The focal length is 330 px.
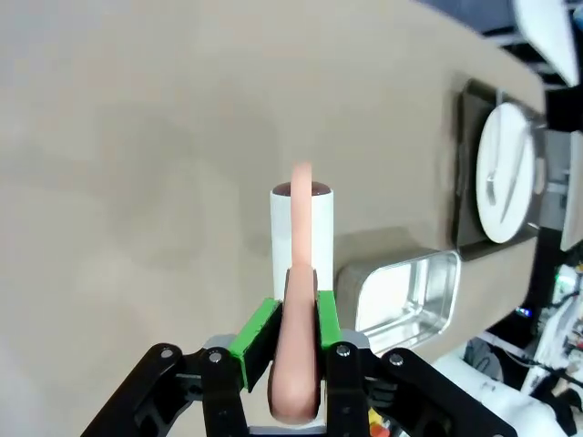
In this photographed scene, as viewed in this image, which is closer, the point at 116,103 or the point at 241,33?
the point at 116,103

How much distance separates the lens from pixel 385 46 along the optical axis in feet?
1.20

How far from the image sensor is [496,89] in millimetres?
459

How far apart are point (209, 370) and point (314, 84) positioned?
1.015ft

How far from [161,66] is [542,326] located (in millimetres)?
1985

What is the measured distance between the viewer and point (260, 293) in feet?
1.12

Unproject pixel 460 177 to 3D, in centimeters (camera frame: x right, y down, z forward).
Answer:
(26.5, -7.1, 46.9)

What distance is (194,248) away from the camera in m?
0.30

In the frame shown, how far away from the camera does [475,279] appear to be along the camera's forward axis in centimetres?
55.4

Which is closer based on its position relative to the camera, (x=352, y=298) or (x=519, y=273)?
(x=352, y=298)

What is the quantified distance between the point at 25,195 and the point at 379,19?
436 millimetres

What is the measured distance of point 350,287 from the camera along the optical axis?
1.197ft

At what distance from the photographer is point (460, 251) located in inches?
19.14

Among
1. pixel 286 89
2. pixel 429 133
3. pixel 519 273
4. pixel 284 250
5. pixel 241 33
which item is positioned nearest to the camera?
pixel 284 250

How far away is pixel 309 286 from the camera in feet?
0.52

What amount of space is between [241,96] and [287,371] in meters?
0.26

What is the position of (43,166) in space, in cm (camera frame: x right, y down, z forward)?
(-20.9, -4.8, 22.2)

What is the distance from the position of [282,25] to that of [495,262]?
591mm

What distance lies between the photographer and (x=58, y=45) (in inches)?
8.09

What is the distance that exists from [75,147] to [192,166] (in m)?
0.11

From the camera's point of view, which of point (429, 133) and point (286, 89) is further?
point (429, 133)

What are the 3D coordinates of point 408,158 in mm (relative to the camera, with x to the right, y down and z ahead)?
(155, -85, 413)

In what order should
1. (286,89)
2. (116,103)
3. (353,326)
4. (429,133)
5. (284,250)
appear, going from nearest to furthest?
(284,250) → (116,103) → (286,89) → (353,326) → (429,133)
